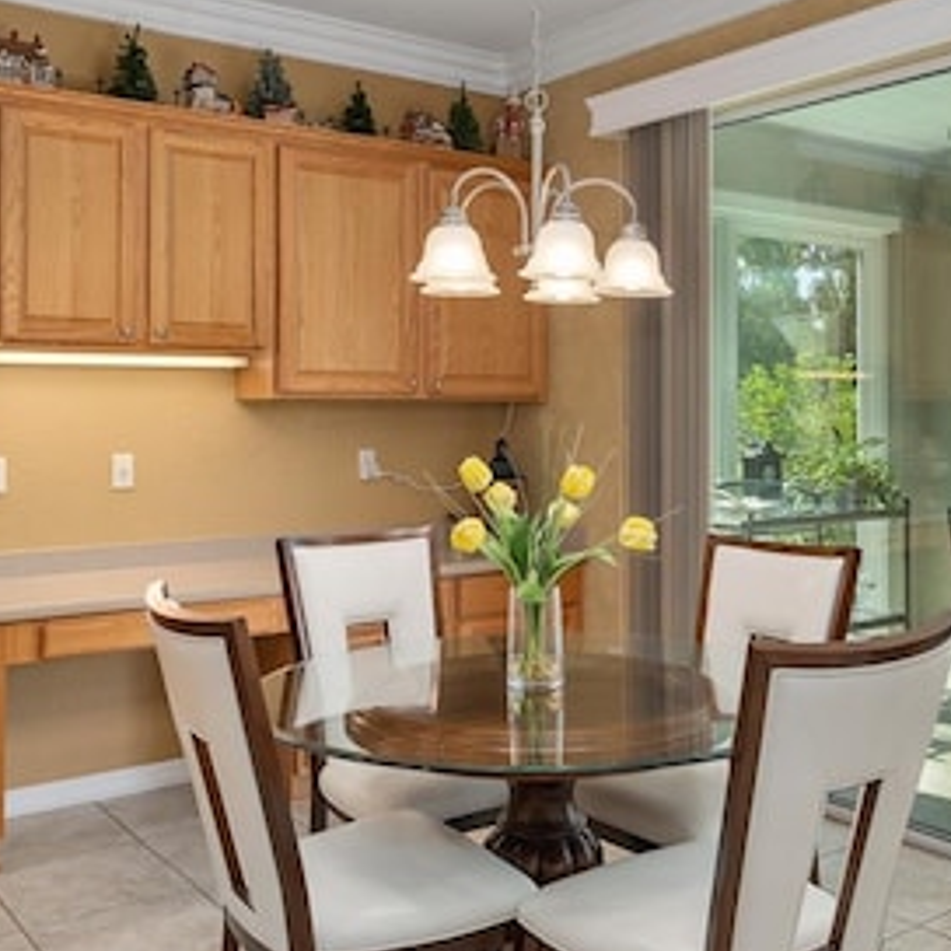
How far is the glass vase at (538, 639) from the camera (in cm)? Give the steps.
Endpoints: (524, 588), (524, 693)
Actual size ~ 21.9 cm
Size in the image = 693 - 588 = 105 px
Focal length ~ 1210 px
Distance from the camera = focal length * actual size / size in the image = 1210 * 21.9 / 105 = 252.4 cm
